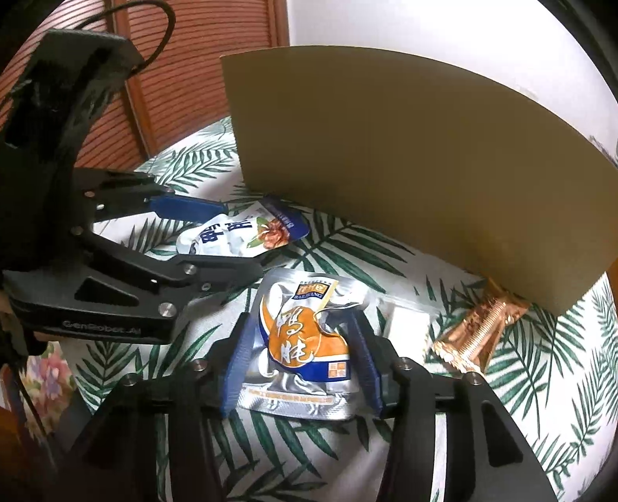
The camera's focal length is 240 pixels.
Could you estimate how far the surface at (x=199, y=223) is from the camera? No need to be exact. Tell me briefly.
Roughly 180 mm.

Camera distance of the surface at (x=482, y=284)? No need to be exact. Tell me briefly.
Maybe 138 mm.

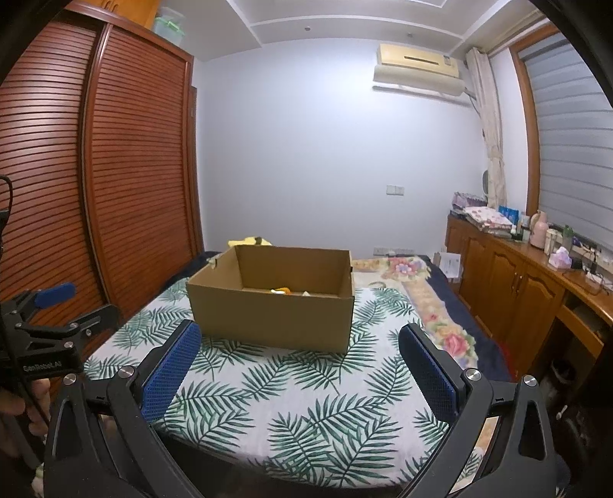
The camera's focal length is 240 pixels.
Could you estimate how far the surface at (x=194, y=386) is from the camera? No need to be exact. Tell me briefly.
Roughly 304 mm.

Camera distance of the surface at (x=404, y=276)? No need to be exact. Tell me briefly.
Maybe 1313 mm.

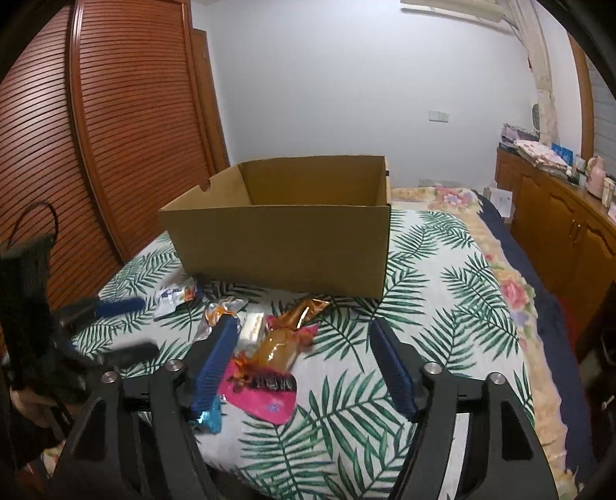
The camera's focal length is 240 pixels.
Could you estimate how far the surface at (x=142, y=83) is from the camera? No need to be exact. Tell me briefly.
Roughly 651 mm.

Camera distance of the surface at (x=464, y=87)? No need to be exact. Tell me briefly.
Maybe 1308 mm.

